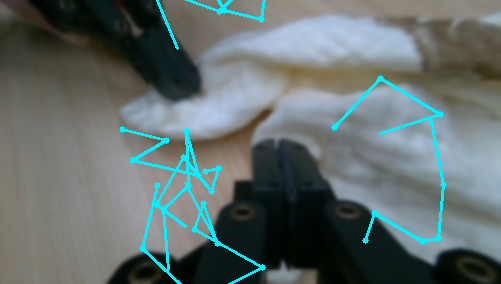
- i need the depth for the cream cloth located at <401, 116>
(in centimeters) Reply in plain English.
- The depth is 12 cm.
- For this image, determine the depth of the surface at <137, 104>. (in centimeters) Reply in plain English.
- About 16 cm.
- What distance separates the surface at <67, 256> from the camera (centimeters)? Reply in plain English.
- Maybe 14 cm.
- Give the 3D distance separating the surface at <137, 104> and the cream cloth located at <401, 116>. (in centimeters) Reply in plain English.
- I'd say 13 cm.
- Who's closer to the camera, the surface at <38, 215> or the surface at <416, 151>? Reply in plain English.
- It looks like the surface at <416, 151> is nearer.
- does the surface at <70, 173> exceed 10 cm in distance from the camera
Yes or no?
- yes
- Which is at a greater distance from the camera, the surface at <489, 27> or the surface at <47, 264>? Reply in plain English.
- The surface at <47, 264>, it's more distant.
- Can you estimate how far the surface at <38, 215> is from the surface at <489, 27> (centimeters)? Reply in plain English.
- Roughly 22 cm.
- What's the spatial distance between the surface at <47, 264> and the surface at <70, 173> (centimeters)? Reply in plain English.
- It comes to 5 cm.
